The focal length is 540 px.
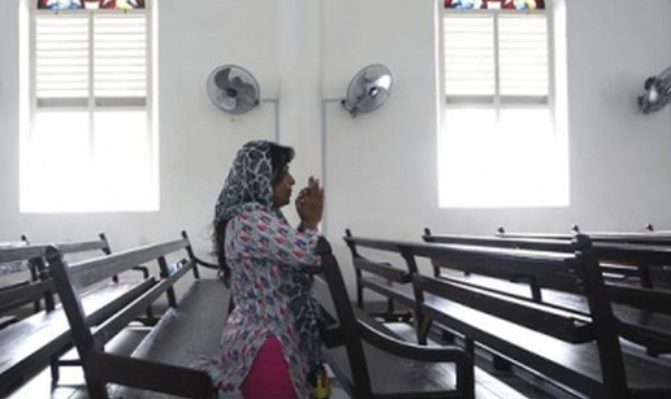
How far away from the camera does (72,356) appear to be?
3439mm

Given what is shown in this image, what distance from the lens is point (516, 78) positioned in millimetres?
7177

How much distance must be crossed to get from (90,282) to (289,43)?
4.76 m

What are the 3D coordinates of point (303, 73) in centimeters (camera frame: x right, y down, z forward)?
(-38, -142, 613)

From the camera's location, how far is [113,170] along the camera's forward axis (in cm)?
629

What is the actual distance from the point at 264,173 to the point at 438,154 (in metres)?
5.34

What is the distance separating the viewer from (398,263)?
6.20 metres

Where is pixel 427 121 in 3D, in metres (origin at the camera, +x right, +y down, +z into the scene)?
(1.05, -0.92, 6.61)

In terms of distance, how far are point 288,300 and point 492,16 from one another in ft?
21.1

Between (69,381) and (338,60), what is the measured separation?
4673 mm

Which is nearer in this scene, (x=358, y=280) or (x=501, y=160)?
(x=358, y=280)

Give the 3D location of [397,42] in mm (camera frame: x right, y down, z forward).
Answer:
(698, -1858, 6608)

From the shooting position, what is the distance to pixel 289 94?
6113mm

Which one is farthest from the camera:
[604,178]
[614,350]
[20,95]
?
[604,178]

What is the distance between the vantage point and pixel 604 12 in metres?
7.13

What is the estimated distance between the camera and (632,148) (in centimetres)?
706

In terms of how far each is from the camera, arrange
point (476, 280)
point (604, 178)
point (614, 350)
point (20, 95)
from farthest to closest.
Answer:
point (604, 178) → point (20, 95) → point (476, 280) → point (614, 350)

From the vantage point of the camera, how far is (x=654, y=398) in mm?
1744

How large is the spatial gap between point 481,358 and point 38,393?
278 centimetres

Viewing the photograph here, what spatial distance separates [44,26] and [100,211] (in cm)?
238

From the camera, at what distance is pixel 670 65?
23.6 feet

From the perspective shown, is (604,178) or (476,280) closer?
(476,280)
